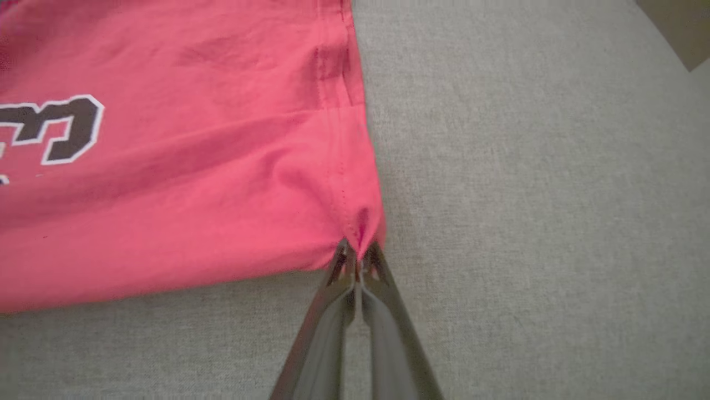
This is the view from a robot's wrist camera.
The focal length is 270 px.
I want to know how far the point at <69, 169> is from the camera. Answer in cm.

approx. 12.8 cm

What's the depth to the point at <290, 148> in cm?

approx. 13.6 cm

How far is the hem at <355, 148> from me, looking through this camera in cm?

approx. 13.0 cm

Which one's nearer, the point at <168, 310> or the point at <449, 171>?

the point at <168, 310>

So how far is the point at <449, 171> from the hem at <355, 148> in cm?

approx. 6.0 cm

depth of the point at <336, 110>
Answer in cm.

approx. 15.0 cm

